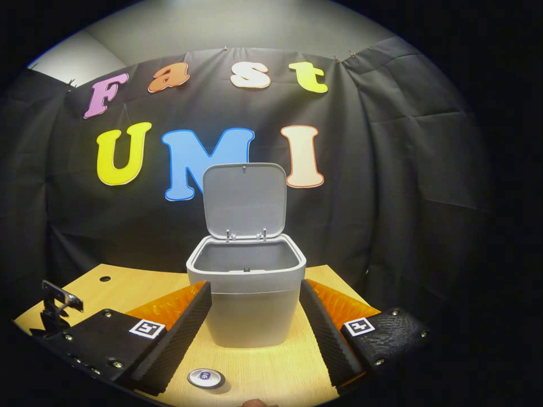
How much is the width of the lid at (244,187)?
Around 0.189 m.
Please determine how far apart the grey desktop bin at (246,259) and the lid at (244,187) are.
Around 0.198 m.
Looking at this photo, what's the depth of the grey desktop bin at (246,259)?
Around 0.429 m.
